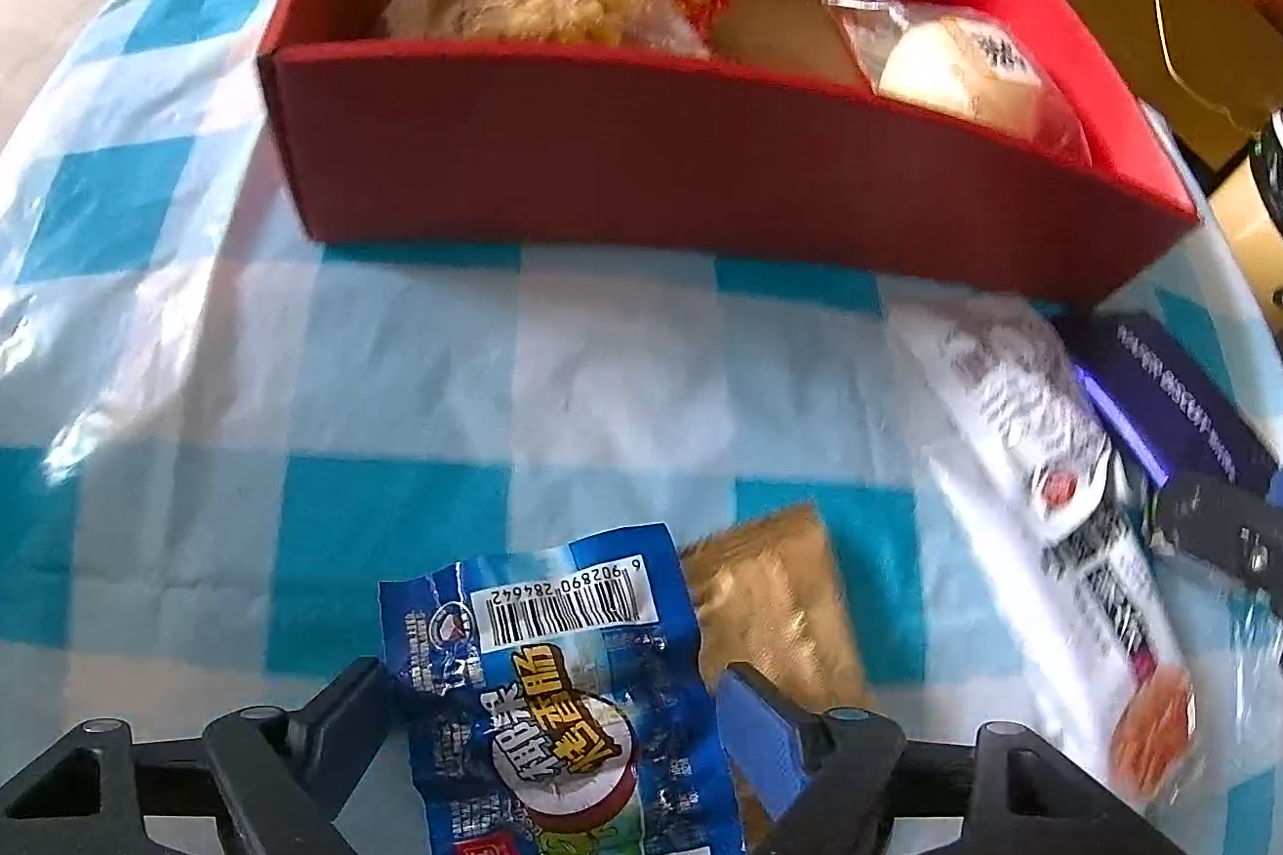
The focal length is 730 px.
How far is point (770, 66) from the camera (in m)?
0.23
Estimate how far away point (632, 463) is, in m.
0.18
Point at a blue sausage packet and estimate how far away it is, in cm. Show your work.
Position in the image: (561, 713)
Edge pixels: (410, 768), (712, 700)
Span in pixels = √((712 − 410)² + (768 − 700)²) = 310 px
Actual span ≈ 6.3 cm
Depth = focal length × actual span / span in pixels = 730 × 6.3 / 310 = 14.8 cm
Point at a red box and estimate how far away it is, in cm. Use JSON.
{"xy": [659, 147], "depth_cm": 15.6}
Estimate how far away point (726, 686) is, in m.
0.14
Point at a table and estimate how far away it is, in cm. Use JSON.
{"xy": [171, 401], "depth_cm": 16.7}
